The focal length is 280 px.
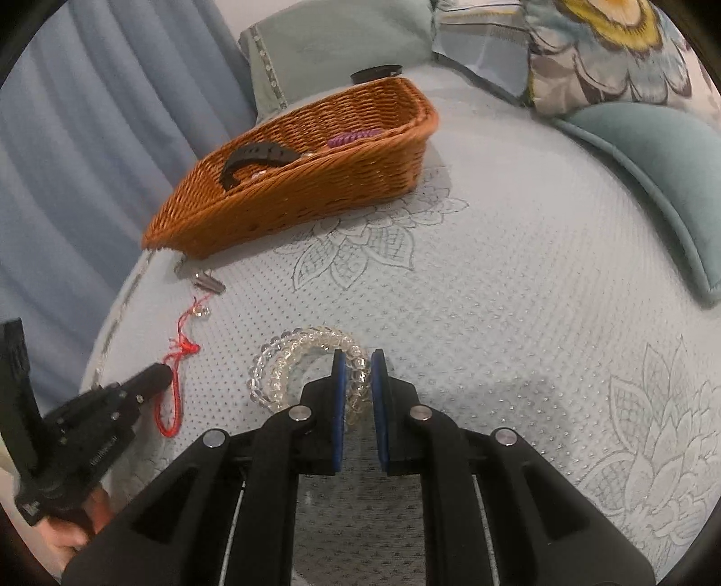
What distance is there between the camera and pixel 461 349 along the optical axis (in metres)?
0.121

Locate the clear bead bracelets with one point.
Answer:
(292, 361)

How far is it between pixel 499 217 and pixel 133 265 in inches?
27.87

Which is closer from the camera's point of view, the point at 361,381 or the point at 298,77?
the point at 361,381

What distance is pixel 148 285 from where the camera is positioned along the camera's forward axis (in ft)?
0.958

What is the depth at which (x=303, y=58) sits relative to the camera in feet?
2.512

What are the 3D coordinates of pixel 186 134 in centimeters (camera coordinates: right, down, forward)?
(-53.7, -49.1, 63.3)

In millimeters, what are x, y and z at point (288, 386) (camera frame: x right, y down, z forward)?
(-37, 49, 137)

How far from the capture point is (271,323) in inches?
6.64

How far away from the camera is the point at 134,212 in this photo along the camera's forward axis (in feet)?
1.693

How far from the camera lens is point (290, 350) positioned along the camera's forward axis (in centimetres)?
14.6

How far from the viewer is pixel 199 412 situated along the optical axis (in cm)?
14.7

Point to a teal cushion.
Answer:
(653, 167)

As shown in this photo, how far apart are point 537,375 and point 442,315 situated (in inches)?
2.22

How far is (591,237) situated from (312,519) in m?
0.227

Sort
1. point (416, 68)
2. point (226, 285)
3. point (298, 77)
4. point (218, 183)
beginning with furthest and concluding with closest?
point (298, 77) → point (416, 68) → point (218, 183) → point (226, 285)

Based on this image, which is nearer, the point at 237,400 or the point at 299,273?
the point at 237,400

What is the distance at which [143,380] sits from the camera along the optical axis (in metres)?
0.146

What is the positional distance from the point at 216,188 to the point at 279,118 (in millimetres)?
125
